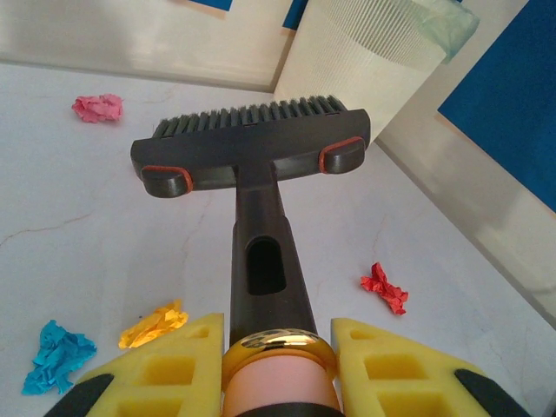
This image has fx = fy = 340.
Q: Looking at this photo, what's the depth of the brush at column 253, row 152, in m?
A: Roughly 0.181 m from the viewpoint.
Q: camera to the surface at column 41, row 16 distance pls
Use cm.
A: Around 46.7 cm.
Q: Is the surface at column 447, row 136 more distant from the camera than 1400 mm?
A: no
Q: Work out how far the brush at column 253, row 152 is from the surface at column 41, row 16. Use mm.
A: Around 484 mm.
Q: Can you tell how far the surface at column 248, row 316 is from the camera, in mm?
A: The camera is 88 mm from the surface at column 248, row 316.
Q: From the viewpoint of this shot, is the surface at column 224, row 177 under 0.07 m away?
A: no
